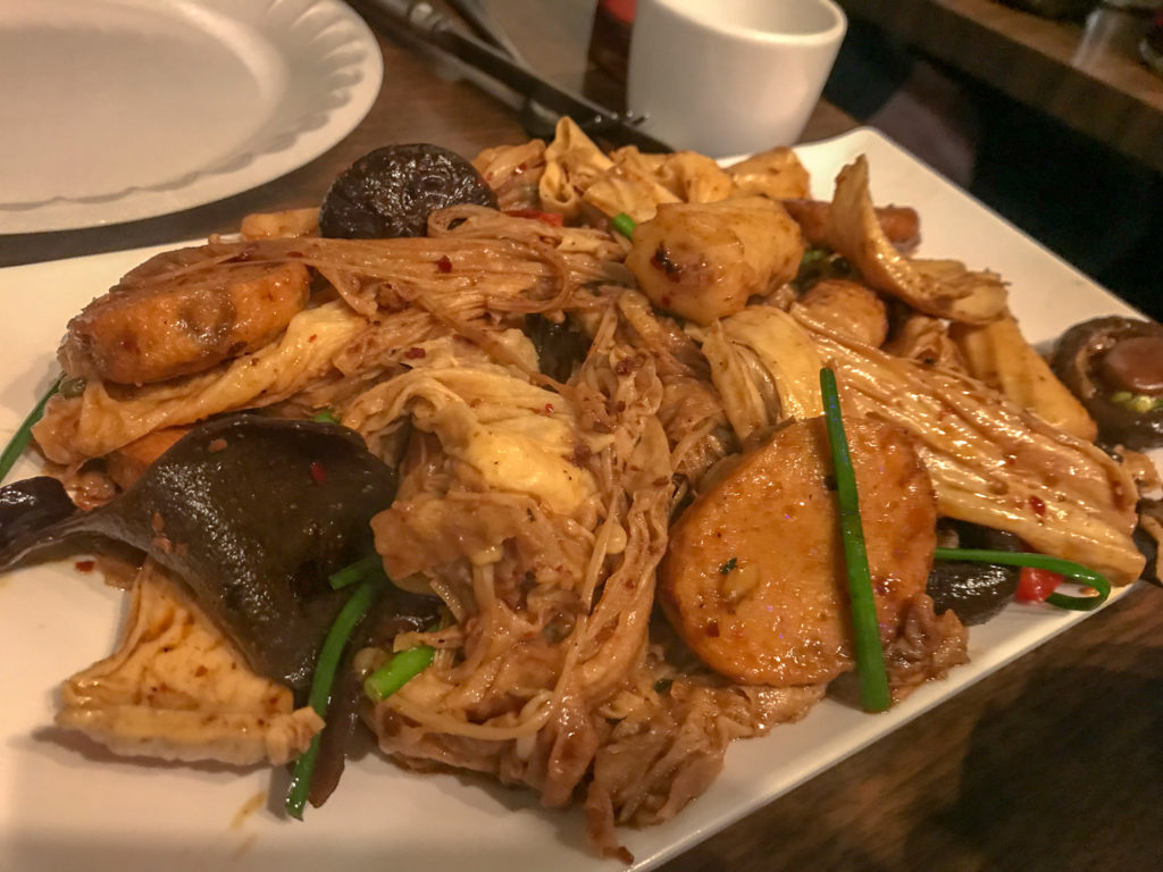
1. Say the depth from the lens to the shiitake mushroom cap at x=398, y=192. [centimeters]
Roughly 24 cm.
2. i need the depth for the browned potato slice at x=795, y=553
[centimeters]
Depth: 20 cm.
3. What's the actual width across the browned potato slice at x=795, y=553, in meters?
About 0.06 m, judging by the image.
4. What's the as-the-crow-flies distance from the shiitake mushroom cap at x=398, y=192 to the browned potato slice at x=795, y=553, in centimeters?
Straight line: 12 cm.
